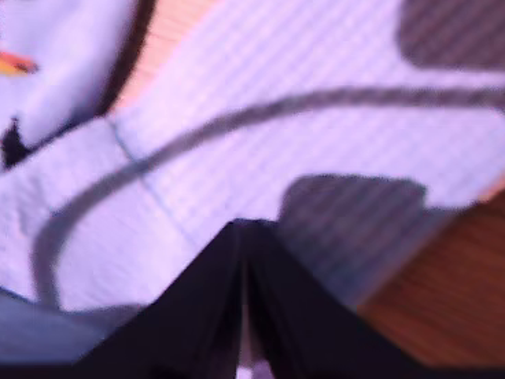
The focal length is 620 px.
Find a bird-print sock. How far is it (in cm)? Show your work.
Pixel: (431, 18)
Opposite edges: (174, 56), (389, 276)
Size in the image = sqrt((389 - 174)^2 + (276 - 56)^2) = 308 px
Actual size ≈ 6.4 cm
Distance = focal length * actual size / size in the image = 620 * 6.4 / 308 = 12.9 cm
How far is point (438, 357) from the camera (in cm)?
12.7
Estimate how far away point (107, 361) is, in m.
0.078
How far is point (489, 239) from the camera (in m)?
0.125
